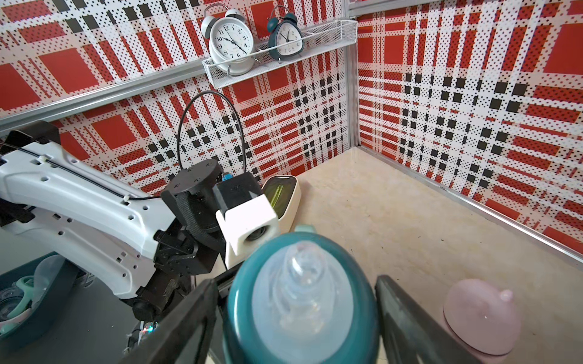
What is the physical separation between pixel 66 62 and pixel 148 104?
15.5 centimetres

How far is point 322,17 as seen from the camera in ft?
2.09

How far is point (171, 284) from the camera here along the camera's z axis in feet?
1.33

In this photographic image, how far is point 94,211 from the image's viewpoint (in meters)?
0.25

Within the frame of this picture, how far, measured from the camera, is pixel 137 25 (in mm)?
462

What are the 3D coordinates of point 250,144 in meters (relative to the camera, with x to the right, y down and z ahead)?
(-0.151, -0.116, 0.726)

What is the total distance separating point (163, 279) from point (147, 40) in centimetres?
50.4

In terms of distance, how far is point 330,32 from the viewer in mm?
611

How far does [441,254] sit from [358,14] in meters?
0.67

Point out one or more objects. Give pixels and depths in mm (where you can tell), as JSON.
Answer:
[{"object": "teal collar", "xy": [243, 318], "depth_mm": 76}, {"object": "nipple", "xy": [303, 277]}]

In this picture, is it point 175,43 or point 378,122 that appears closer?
point 175,43

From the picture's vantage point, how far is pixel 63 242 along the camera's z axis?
297mm

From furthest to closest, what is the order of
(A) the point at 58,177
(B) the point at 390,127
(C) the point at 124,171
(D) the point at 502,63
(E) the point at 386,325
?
(B) the point at 390,127 > (C) the point at 124,171 > (D) the point at 502,63 > (A) the point at 58,177 > (E) the point at 386,325

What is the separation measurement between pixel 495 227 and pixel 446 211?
0.10 meters

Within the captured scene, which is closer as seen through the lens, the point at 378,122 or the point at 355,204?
the point at 355,204

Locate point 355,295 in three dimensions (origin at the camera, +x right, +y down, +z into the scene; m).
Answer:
(0.025, 0.043, 0.081)

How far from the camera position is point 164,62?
51.3cm

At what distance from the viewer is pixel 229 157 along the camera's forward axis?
71.0 centimetres
